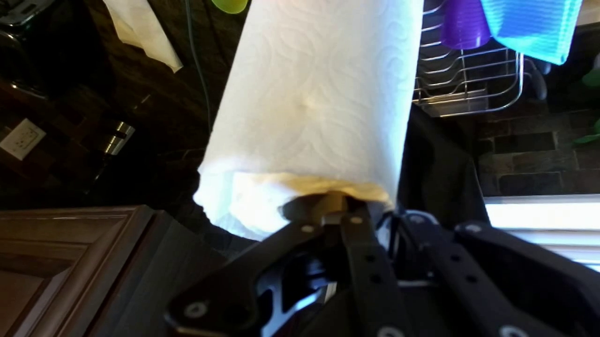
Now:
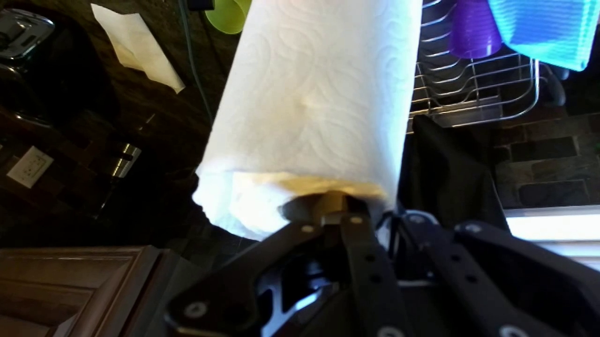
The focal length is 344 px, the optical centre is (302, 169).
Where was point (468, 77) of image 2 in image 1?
[458, 70]
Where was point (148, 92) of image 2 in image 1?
[145, 70]
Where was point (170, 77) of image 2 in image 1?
[168, 56]
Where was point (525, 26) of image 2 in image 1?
[512, 20]
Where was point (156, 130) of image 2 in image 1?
[151, 109]
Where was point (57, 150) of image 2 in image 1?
[50, 124]
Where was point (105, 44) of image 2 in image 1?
[105, 18]
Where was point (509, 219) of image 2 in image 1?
[488, 206]
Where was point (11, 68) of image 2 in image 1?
[10, 35]
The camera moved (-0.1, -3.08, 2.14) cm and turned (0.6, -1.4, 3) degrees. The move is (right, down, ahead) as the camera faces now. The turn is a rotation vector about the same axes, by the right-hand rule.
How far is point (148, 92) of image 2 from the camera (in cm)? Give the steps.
In image 1: (145, 70)
Lens distortion: small
Corrected for the turn = (145, 70) rotated by (-0.6, 1.4, -3) degrees = (151, 83)
Parallax in y = 83 - 92 = -9 px, too small to triangulate
Depth ~ 95.0 cm
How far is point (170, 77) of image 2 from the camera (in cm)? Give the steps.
In image 1: (168, 56)
Lens distortion: small
Corrected for the turn = (168, 56) rotated by (-0.6, 1.4, -3) degrees = (172, 68)
Parallax in y = 68 - 77 = -9 px, too small to triangulate
Depth ~ 85.0 cm
